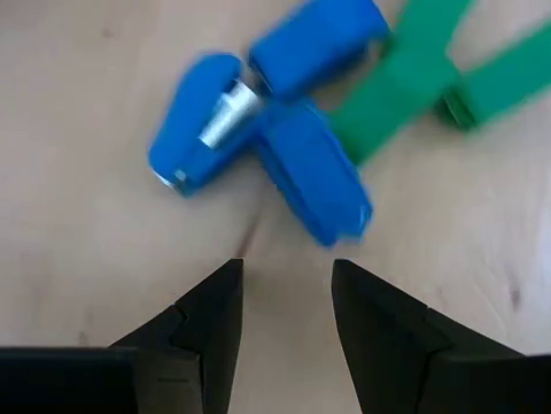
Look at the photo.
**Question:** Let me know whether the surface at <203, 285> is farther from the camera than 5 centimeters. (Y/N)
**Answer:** Y

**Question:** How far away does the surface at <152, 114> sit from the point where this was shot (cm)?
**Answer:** Estimated at 11.8 centimeters.

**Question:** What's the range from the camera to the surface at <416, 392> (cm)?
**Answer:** It's about 6.3 centimeters away.

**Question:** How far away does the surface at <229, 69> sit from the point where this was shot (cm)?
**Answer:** About 9.9 centimeters from the camera.

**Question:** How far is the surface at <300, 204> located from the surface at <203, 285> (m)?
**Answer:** Straight line: 0.034 meters.

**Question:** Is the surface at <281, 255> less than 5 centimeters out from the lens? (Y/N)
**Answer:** N

